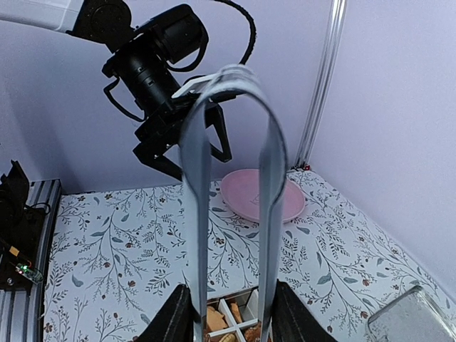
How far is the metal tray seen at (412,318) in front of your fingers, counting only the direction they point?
~84 millimeters.
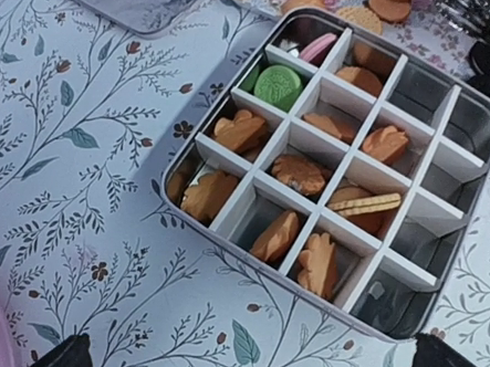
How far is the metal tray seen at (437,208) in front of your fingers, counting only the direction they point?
~122 millimeters.
